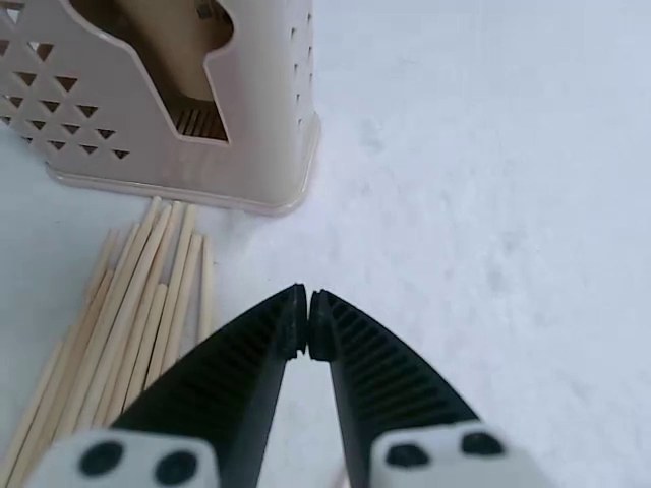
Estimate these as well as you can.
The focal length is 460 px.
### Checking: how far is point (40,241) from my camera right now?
22.5 centimeters

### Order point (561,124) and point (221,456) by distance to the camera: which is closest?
point (221,456)

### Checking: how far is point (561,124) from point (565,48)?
5.7 centimeters

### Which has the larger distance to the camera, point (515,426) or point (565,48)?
point (565,48)

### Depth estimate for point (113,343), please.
20.1 centimeters

